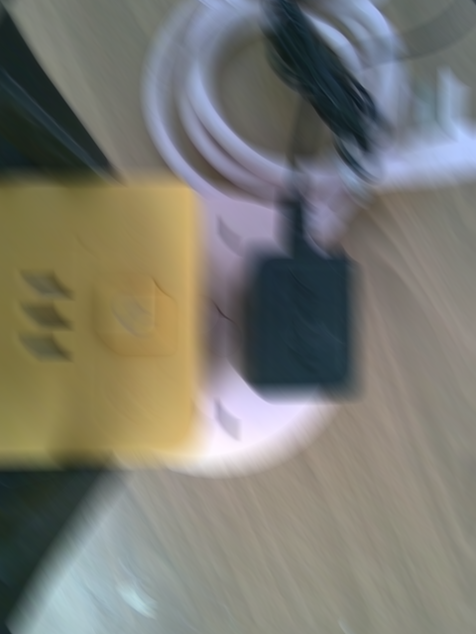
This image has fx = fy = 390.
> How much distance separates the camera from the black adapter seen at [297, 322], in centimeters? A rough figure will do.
9 cm
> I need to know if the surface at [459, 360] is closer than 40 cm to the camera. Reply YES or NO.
YES
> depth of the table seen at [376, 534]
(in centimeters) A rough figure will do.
17 cm
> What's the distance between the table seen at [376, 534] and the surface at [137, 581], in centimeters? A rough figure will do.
10 cm
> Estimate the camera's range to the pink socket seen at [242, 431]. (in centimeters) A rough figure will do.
14 cm
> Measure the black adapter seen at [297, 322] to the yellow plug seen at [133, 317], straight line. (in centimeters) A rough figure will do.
4 cm
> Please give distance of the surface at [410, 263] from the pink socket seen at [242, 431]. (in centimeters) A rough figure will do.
11 cm
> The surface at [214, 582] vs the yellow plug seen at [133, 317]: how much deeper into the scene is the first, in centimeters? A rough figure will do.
8 cm
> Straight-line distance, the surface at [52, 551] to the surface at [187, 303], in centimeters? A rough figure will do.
5 cm
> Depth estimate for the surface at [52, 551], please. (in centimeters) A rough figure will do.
7 cm
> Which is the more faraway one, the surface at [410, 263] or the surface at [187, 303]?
The surface at [410, 263]
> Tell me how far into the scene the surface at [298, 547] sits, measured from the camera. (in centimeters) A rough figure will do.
16 cm
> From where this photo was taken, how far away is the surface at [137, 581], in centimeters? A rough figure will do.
16 cm
